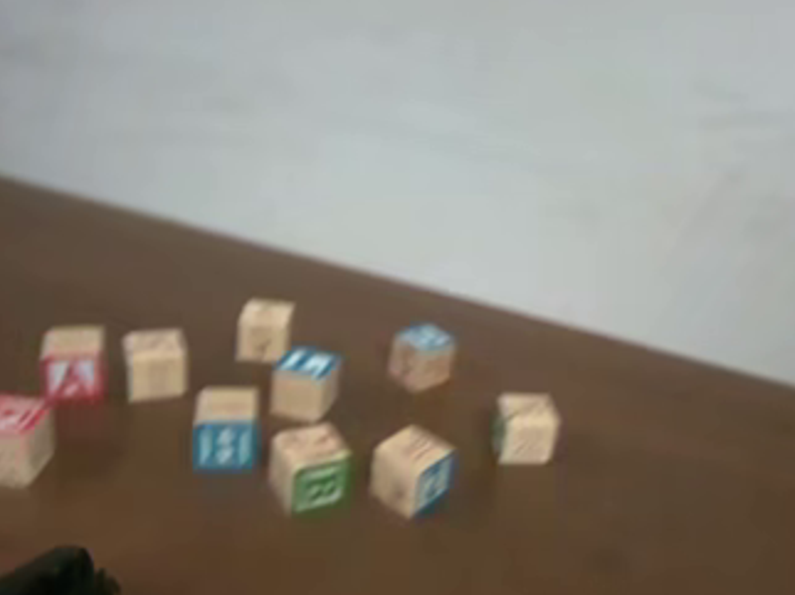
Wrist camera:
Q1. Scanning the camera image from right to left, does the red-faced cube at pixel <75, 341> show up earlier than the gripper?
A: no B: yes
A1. A

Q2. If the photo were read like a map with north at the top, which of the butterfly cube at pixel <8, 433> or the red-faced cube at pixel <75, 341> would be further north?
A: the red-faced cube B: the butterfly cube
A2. A

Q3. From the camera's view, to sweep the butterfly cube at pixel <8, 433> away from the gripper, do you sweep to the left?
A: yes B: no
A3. A

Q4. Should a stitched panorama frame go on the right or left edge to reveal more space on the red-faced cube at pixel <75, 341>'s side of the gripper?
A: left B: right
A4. A

